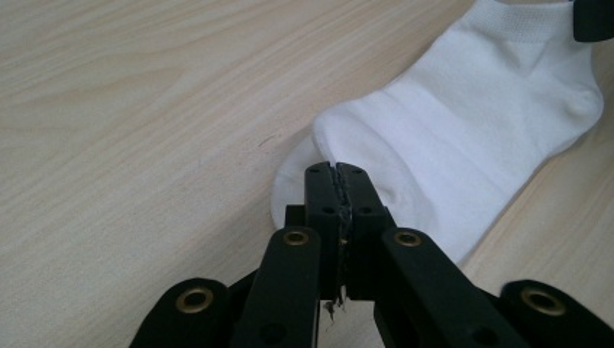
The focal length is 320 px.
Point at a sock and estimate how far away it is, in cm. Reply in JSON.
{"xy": [451, 135], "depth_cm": 15.9}
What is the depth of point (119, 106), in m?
0.147
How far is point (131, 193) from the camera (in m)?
0.130
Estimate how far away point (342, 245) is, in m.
0.081
